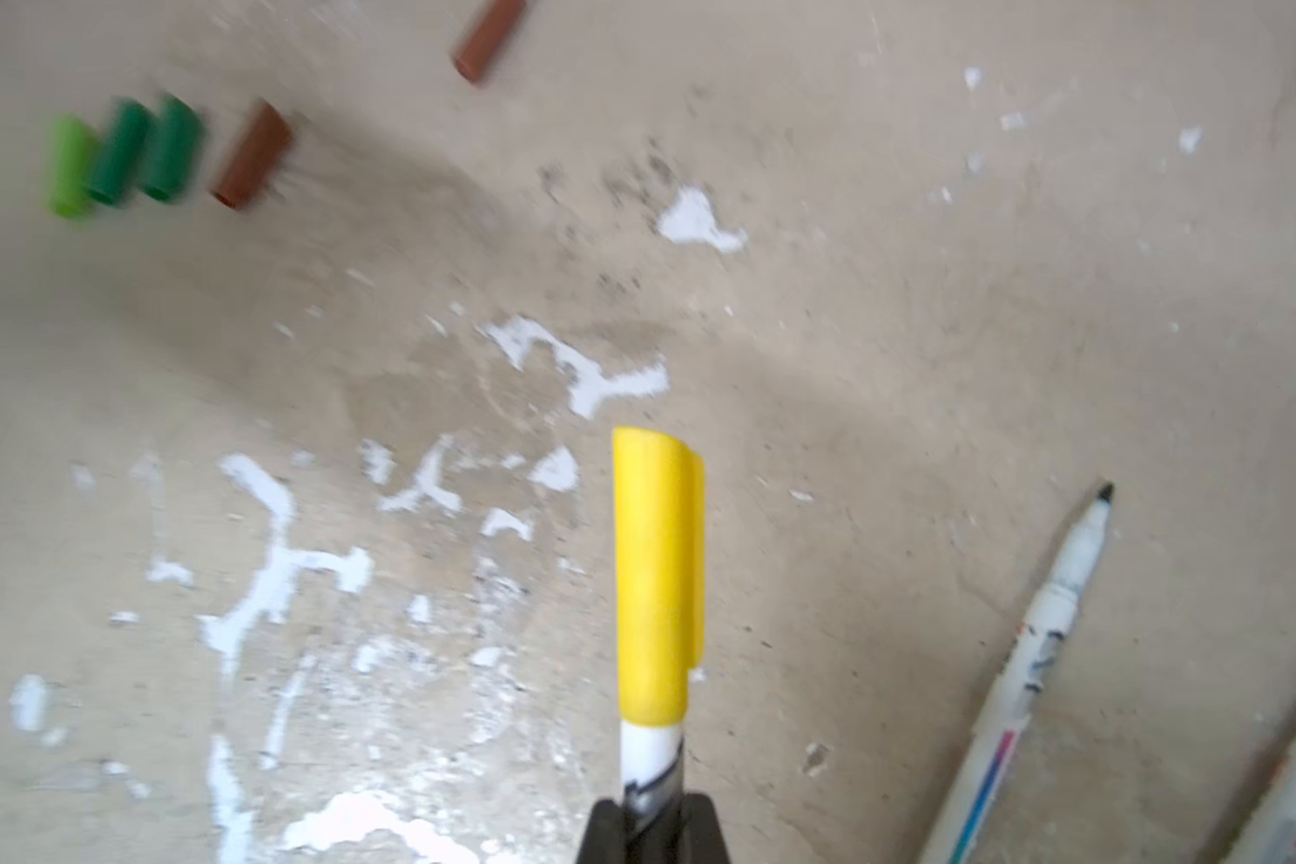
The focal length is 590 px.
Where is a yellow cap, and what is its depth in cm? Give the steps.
Location: (659, 468)
Opposite edges: (657, 433), (664, 725)
Size in the image = √((664 - 657)² + (725 - 433)²) = 292 px
Physical size ≈ 4.1 cm
Depth = focal length × physical size / size in the image = 590 × 4.1 / 292 = 8.3 cm
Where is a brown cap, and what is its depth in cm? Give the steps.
Location: (265, 138)
Opposite edges: (227, 206), (279, 113)
Size in the image = √((279 - 227)² + (206 - 113)²) = 107 px
Physical size ≈ 4.1 cm
Depth = focal length × physical size / size in the image = 590 × 4.1 / 107 = 22.6 cm
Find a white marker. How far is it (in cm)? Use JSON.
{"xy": [1008, 711], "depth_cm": 15.1}
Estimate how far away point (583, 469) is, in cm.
19.2
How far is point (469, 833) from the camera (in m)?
0.169
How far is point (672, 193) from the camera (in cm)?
21.4
